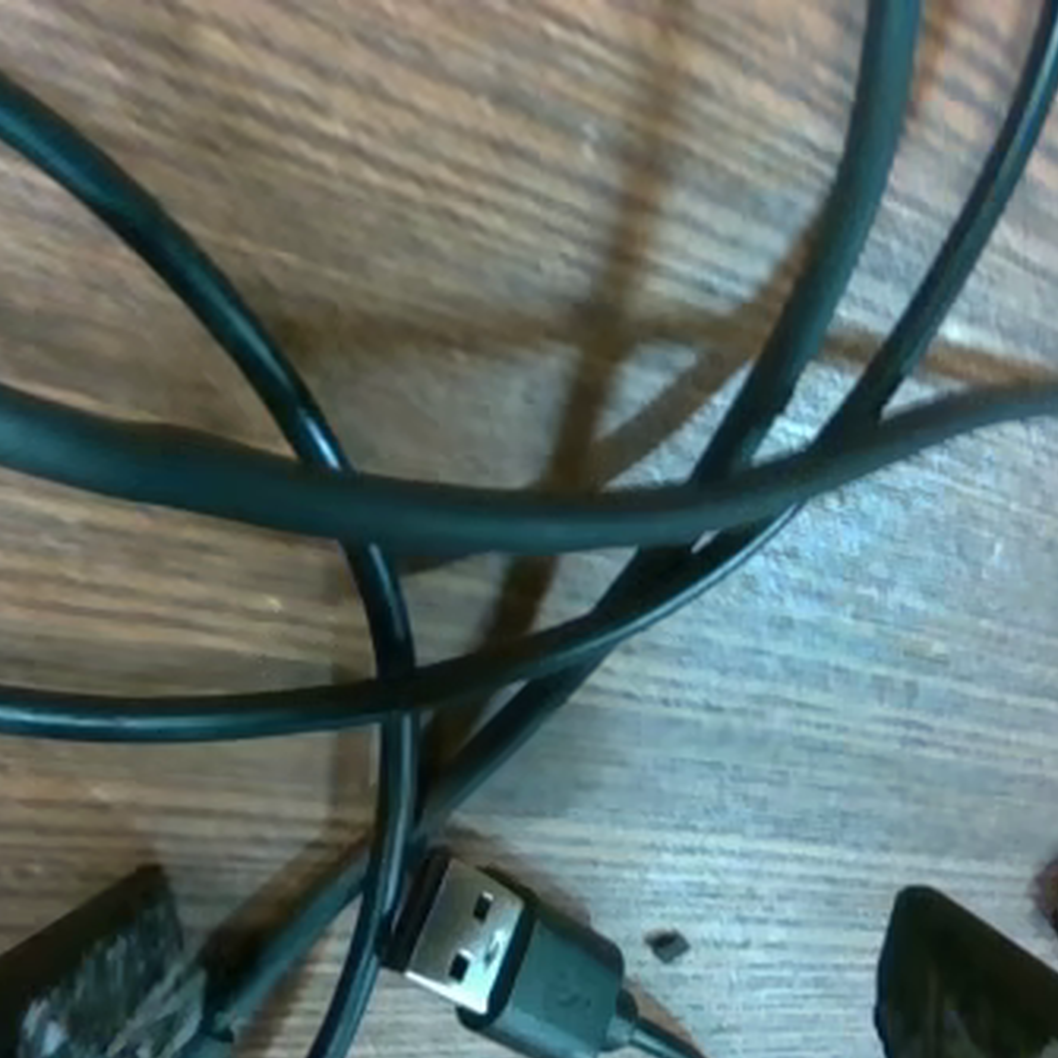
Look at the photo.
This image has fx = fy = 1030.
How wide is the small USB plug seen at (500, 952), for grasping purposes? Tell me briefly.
I'd say 0.6 inches.

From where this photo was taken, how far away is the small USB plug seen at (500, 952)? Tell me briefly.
Roughly 4.3 inches.

